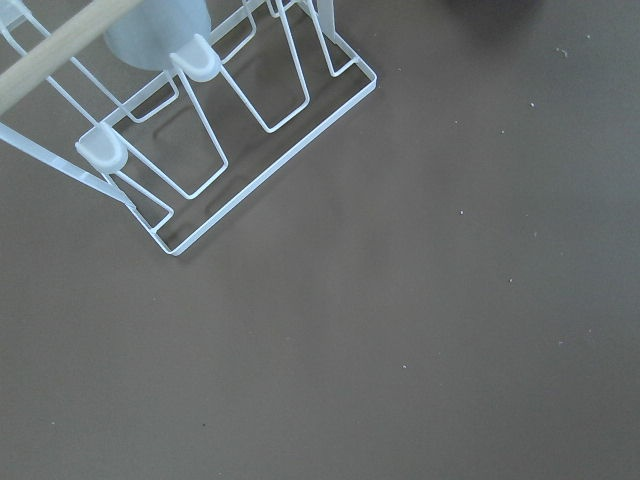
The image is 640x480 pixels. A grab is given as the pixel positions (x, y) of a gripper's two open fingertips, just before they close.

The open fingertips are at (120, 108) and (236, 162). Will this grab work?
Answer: No

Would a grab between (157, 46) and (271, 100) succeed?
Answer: Yes

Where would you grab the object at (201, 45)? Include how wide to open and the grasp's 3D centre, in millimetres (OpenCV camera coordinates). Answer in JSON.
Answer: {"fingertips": [[195, 141], [207, 24]], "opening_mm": 72, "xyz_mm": [-69, -93, 269]}

